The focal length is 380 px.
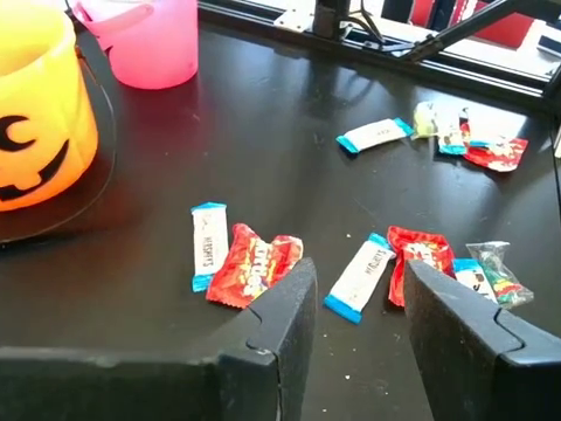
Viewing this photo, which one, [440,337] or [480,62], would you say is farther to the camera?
[480,62]

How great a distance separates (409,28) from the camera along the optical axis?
0.64 m

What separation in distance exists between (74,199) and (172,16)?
231mm

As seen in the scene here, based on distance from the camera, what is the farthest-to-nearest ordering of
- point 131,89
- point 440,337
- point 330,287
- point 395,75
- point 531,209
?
point 395,75, point 131,89, point 531,209, point 330,287, point 440,337

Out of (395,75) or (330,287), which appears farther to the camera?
(395,75)

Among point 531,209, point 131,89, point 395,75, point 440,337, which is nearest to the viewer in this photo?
point 440,337

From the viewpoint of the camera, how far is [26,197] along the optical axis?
0.35 m

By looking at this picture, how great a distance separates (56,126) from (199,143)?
0.485 ft

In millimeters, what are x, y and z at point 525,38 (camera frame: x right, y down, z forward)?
(1675, -1182, 2438)

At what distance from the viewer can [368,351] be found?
0.29m

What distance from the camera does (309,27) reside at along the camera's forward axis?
596 millimetres

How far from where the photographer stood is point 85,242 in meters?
0.35

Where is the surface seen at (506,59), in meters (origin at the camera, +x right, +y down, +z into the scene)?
(0.370, -0.248, 0.587)

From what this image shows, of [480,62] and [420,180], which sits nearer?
[420,180]

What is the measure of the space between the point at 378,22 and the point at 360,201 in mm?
417

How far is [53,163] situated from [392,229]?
0.31 m

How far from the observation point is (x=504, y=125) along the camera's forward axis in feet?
1.61

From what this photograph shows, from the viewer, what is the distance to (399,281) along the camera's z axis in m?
0.32

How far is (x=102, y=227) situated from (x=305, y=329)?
1.074 feet

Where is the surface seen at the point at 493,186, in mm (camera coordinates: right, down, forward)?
(246, -28, 415)

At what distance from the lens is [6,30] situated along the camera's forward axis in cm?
37.7

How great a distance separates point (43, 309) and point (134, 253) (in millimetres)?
78

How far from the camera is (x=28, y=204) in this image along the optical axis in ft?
1.17
